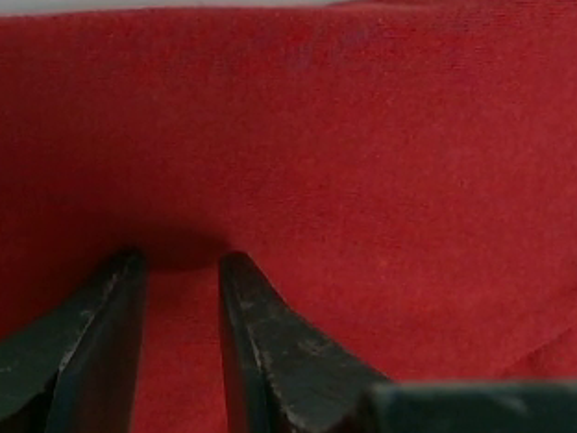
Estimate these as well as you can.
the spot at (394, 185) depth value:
15.4 cm.
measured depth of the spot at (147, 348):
15.4 cm.
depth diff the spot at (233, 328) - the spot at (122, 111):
-2.2 cm.
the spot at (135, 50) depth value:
12.0 cm.
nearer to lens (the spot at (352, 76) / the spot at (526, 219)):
The spot at (352, 76).
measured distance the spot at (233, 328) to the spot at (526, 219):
9.5 cm.
